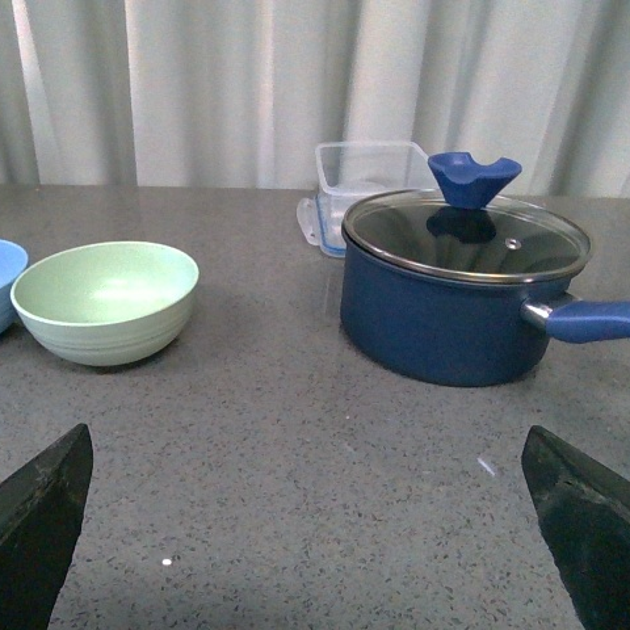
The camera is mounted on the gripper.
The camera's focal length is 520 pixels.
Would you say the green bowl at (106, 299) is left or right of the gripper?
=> Left
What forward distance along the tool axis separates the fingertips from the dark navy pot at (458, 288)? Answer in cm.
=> Around 21.1 cm
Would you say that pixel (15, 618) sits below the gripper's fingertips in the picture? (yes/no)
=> Yes
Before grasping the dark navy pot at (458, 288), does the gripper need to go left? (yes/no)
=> No
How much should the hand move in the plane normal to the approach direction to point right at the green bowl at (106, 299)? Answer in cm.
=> Left: 13.4 cm, down: 13.5 cm
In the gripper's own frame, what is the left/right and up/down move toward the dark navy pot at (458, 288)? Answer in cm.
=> Right: 11.6 cm, down: 7.3 cm
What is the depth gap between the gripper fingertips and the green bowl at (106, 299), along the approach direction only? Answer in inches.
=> Around 12.3 in
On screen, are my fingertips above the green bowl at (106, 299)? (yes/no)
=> No
